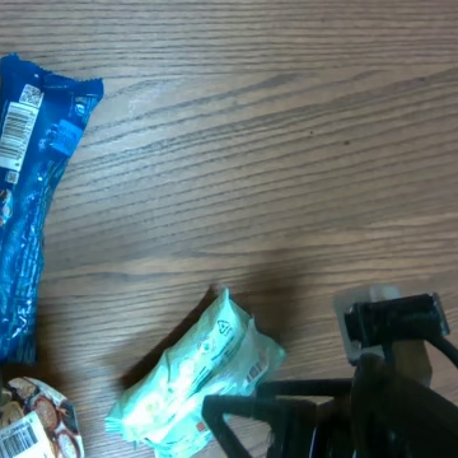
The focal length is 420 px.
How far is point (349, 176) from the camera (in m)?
0.32
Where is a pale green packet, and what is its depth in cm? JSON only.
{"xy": [223, 356], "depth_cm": 28.1}
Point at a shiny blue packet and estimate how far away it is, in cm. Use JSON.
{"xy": [47, 102], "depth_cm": 23.1}
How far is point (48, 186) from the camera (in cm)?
24.0
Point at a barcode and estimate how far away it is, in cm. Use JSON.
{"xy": [19, 120], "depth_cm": 22.6}
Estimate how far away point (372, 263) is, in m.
0.34
